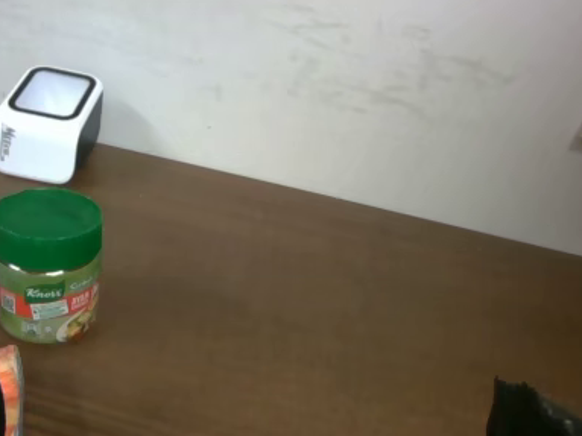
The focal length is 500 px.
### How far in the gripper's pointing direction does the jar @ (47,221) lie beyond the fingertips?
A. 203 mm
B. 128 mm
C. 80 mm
A. 203 mm

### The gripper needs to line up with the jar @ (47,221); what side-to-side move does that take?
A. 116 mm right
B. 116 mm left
B. 116 mm left

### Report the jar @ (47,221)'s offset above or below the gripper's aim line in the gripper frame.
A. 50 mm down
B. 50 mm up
A. 50 mm down

